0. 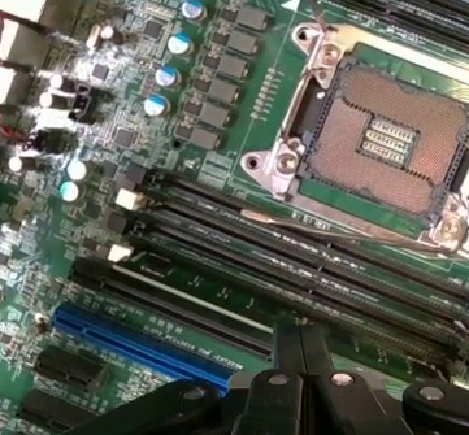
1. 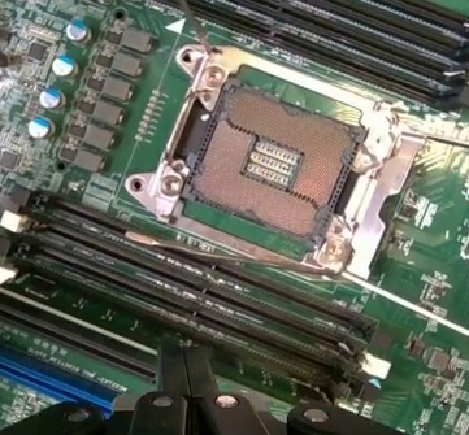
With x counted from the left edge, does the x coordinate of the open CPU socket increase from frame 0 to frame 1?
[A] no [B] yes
[A]
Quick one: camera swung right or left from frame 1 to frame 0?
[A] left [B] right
[A]
